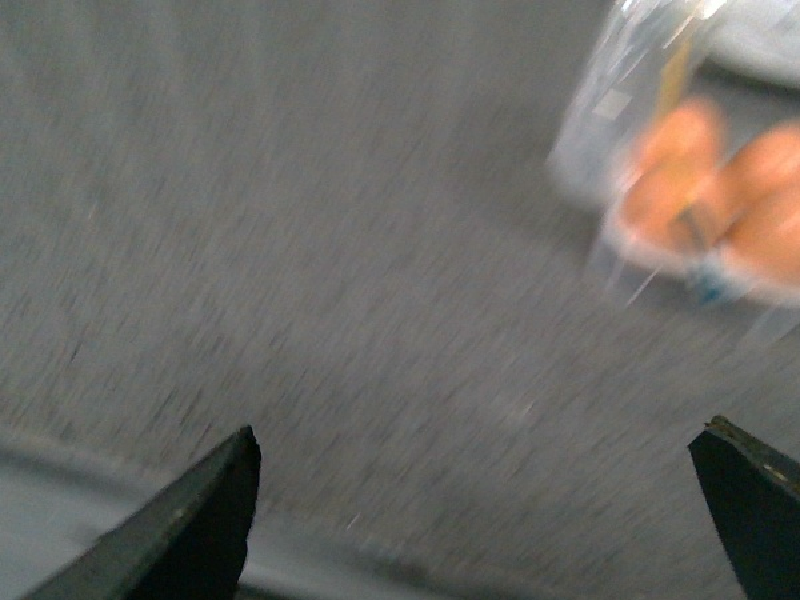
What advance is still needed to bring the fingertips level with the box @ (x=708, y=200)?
Close to 12.7 centimeters.
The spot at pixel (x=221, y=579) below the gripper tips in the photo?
Yes.
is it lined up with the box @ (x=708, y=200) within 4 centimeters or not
No
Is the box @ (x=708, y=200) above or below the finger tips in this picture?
In the picture, the box @ (x=708, y=200) is above the finger tips.
